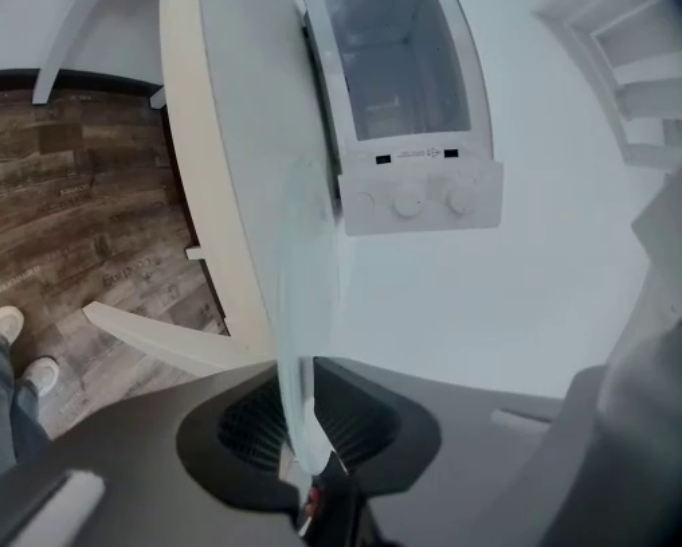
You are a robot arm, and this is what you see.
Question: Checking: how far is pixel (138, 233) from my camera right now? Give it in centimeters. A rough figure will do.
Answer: About 52 centimeters.

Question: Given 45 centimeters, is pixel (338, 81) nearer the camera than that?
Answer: yes

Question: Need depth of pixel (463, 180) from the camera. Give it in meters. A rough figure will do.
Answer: Somewhere near 0.25 meters.

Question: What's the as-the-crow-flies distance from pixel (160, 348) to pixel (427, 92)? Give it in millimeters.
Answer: I'd say 553 millimeters.

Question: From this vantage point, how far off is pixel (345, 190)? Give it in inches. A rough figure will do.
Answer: That's 11 inches.

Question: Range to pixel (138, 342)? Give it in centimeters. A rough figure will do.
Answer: Roughly 24 centimeters from the viewpoint.

